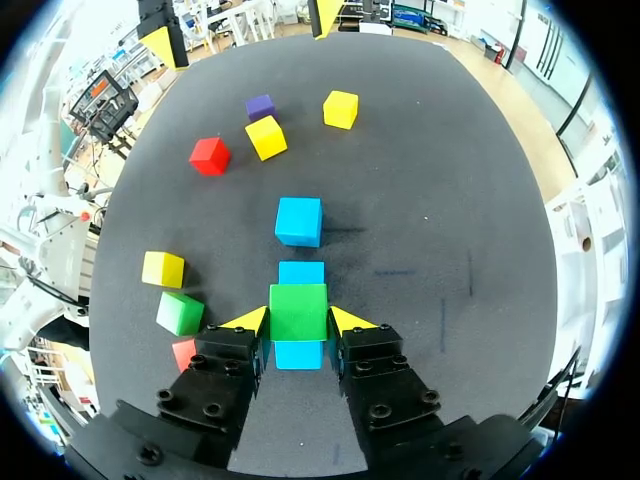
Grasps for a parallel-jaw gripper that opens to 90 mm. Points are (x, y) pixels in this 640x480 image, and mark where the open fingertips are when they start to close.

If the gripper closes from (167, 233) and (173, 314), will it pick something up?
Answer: No

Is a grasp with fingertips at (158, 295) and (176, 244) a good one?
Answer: Yes

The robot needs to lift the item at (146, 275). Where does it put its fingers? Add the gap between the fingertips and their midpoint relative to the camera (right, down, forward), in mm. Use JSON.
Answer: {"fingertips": [[147, 295], [195, 245]], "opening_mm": 85, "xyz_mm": [-136, 40, 176]}

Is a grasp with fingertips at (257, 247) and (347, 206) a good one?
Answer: Yes

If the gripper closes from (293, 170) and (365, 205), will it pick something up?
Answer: No

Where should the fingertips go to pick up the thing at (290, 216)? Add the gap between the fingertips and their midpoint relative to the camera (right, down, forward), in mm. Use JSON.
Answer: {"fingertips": [[270, 226], [334, 228]], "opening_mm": 52, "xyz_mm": [-4, -4, 172]}

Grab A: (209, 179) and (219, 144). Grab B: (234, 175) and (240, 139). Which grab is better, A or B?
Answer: A

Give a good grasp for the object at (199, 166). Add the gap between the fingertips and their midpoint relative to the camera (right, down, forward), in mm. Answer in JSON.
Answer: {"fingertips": [[189, 163], [241, 161]], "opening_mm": 75, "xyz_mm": [-104, -79, 211]}

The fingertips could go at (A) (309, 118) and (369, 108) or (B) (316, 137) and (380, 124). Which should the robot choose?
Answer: A

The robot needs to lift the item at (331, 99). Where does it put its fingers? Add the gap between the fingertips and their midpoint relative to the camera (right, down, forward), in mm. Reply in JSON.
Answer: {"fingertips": [[320, 110], [364, 119]], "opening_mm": 52, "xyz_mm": [40, -134, 210]}

